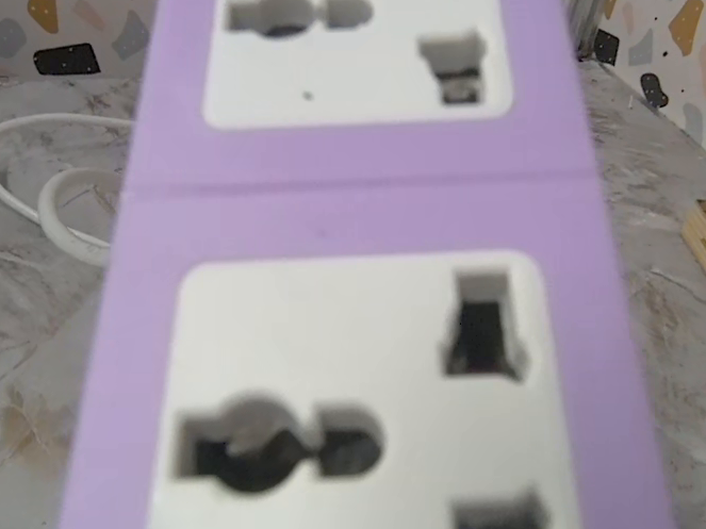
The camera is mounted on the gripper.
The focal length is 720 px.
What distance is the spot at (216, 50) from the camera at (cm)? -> Approximately 8.0 cm
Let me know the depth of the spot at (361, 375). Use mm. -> Approximately 58 mm
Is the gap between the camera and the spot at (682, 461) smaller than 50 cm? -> Yes
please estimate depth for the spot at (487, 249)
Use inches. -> Approximately 2.5 in
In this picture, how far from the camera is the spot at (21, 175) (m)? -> Approximately 0.527 m
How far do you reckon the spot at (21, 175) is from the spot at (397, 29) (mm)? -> Approximately 511 mm
